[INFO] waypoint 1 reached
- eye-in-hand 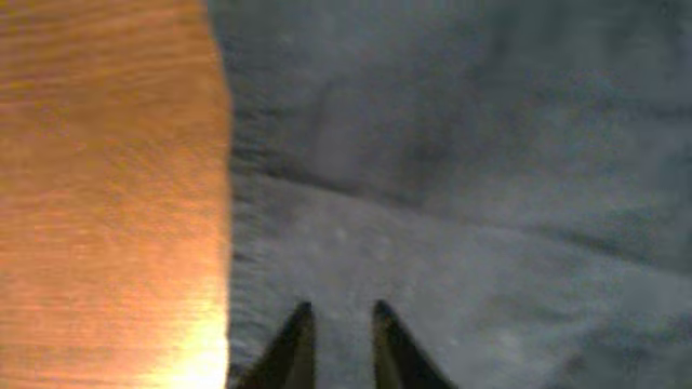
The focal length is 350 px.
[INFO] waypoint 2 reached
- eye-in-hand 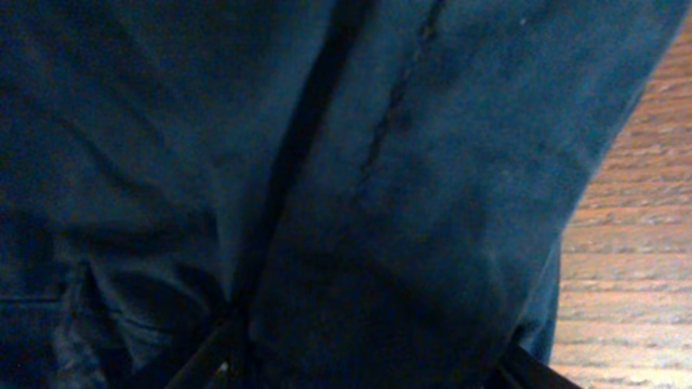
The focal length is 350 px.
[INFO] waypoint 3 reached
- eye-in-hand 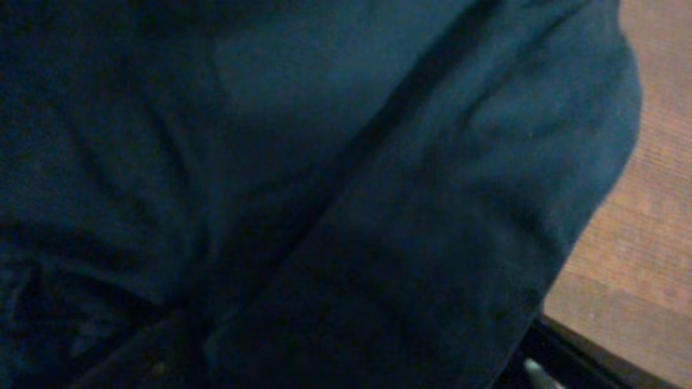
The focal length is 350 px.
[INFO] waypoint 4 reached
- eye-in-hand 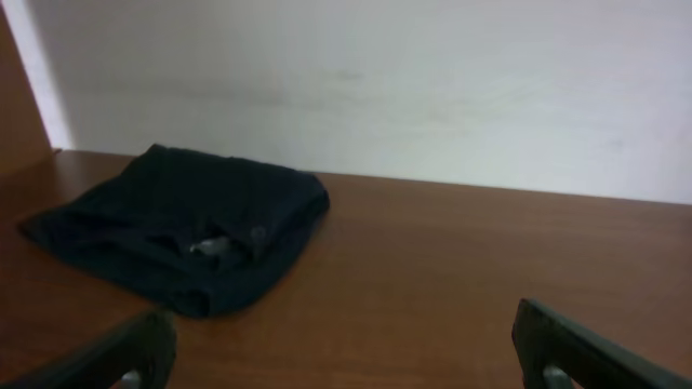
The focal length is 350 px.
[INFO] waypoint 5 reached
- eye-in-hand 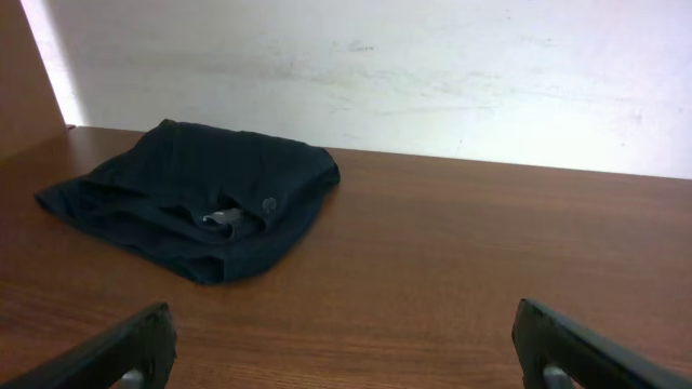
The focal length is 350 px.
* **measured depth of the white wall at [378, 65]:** 0.553 metres
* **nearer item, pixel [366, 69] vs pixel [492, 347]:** Pixel [492, 347]
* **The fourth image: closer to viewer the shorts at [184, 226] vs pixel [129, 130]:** The shorts at [184, 226]
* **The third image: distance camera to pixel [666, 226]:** 0.120 metres
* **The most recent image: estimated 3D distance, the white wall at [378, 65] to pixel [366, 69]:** 0.022 metres
